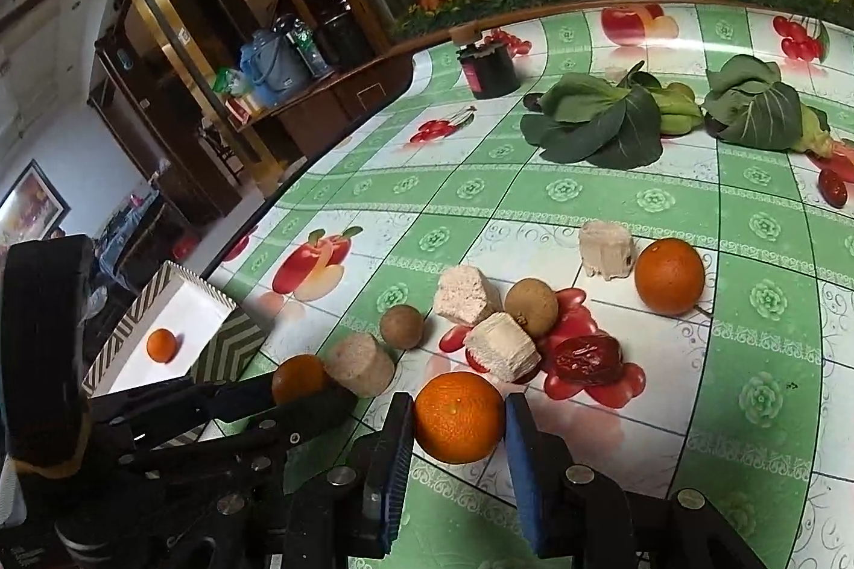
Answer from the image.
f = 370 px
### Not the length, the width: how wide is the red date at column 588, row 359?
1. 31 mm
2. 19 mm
2

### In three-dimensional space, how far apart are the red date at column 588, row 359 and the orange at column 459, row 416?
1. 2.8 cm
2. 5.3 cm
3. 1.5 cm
2

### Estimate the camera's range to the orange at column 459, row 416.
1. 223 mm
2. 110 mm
2

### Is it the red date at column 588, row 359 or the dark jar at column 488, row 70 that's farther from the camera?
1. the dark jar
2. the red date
1

